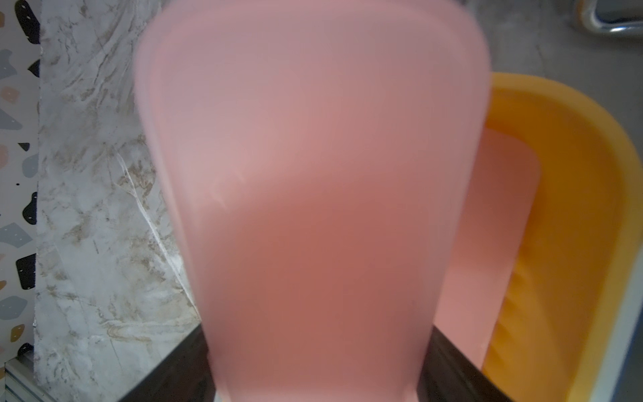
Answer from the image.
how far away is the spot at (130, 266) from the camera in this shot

26 cm

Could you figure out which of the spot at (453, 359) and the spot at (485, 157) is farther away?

the spot at (485, 157)

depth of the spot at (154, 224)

24 cm

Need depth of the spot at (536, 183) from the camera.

13 cm

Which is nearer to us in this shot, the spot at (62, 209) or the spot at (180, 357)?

the spot at (180, 357)

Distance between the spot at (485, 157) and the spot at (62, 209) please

46 cm

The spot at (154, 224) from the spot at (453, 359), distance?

28 cm

